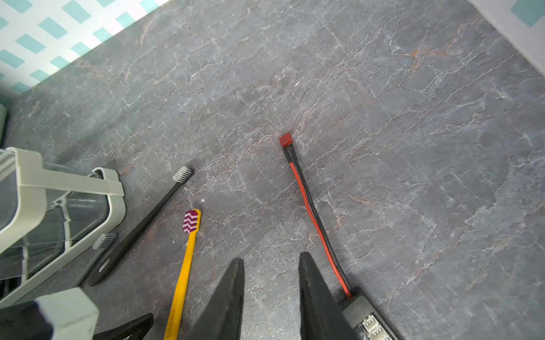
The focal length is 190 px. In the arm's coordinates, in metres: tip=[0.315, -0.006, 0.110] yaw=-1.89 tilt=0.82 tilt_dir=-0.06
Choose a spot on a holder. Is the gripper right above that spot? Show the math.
Holder: at (68, 178)
Going straight down, the gripper lands at: (296, 253)
Offset right in the image ≈ -0.246 m
Offset up in the image ≈ 0.070 m
Image right, in the arm's axes = (cos(yaw), sin(yaw)) = (cos(-1.89), sin(-1.89)) = (-0.314, -0.949)
Image up, in the arm's axes = (-sin(yaw), cos(yaw)) = (0.949, -0.314)
Move = offset right × image right + offset up × image up = -0.246 × (-0.314, -0.949) + 0.070 × (0.949, -0.314) = (0.144, 0.211) m
Target = tip + move = (0.315, -0.006) + (0.144, 0.211) = (0.459, 0.205) m
Length of the move = √(0.144² + 0.211²) = 0.255 m
Lined up (within 0.02 m)? 0.255 ≥ 0.02, so no
